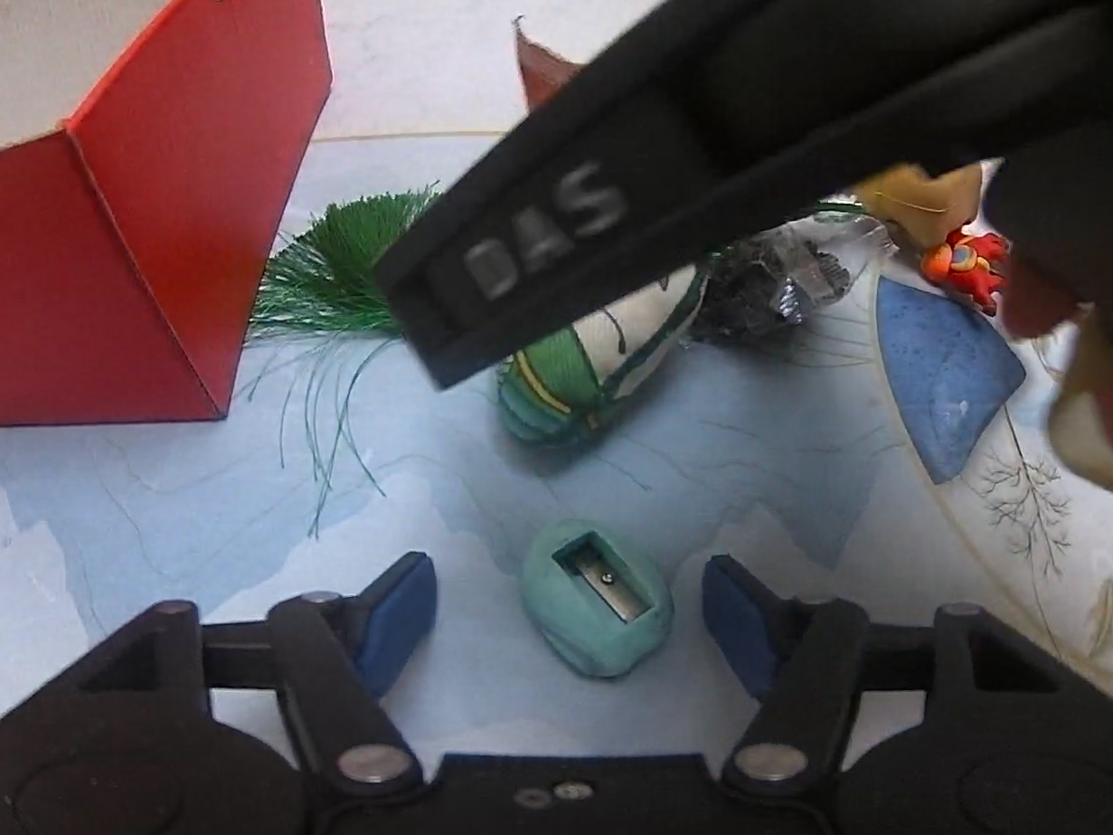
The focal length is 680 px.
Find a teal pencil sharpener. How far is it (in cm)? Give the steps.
Location: (597, 609)
Edge pixels: (541, 533), (646, 659)
Size in the image = √((646 − 541)² + (659 − 533)²) = 164 px
True size ≈ 3.8 cm
Depth = focal length × true size / size in the image = 680 × 3.8 / 164 = 15.8 cm
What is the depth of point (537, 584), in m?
0.153
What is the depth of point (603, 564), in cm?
15.6
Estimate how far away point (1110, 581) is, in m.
0.178
